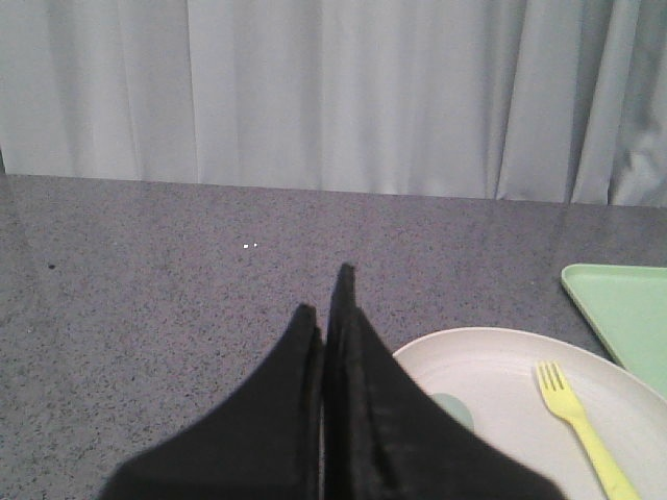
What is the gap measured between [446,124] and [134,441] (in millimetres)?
552

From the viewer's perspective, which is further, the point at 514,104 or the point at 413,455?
the point at 514,104

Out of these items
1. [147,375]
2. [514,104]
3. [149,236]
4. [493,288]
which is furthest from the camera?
[514,104]

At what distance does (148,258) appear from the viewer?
570 millimetres

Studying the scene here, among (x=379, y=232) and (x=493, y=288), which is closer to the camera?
(x=493, y=288)

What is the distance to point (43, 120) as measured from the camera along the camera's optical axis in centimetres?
73.6

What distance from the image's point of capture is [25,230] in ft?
2.016

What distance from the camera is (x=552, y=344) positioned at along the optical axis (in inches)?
16.72

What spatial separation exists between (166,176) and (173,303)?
1.054 feet

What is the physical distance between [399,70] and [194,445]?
675 mm

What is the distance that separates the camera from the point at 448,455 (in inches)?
2.54

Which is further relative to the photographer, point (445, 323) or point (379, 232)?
point (379, 232)

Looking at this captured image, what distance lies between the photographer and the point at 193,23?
2.189 ft

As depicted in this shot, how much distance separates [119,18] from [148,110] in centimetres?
12.2

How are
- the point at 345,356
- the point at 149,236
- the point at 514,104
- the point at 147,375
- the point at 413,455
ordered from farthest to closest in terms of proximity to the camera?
the point at 514,104 > the point at 149,236 > the point at 147,375 > the point at 345,356 > the point at 413,455

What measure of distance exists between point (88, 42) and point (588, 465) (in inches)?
28.59

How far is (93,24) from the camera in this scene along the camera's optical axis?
26.50 inches

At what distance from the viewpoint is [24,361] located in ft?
1.371

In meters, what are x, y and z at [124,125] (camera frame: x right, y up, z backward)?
(-0.299, 0.144, -0.733)

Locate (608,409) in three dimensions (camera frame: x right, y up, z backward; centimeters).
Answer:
(20.7, -13.8, -38.9)

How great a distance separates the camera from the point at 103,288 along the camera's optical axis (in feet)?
1.689

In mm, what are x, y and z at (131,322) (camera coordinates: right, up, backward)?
(-184, -87, -468)

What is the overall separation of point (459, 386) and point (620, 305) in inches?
8.86
